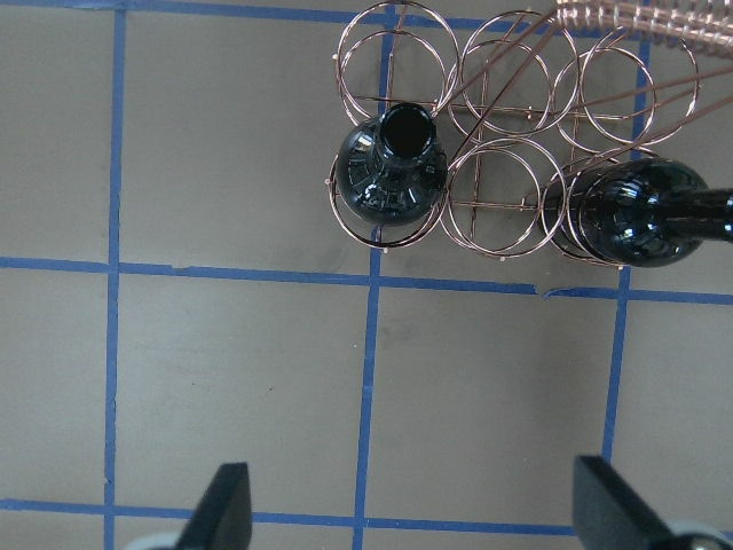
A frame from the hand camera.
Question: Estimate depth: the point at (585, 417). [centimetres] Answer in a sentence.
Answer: The range from the camera to the point at (585, 417) is 51.4 cm.

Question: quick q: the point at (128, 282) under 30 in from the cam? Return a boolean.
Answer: True

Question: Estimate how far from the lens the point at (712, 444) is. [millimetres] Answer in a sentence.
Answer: Along the camera's viewing axis, the point at (712, 444) is 518 mm out.

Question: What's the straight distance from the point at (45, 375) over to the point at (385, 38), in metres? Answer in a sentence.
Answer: The distance of the point at (45, 375) from the point at (385, 38) is about 0.450 m.

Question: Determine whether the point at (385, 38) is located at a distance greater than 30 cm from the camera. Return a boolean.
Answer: True

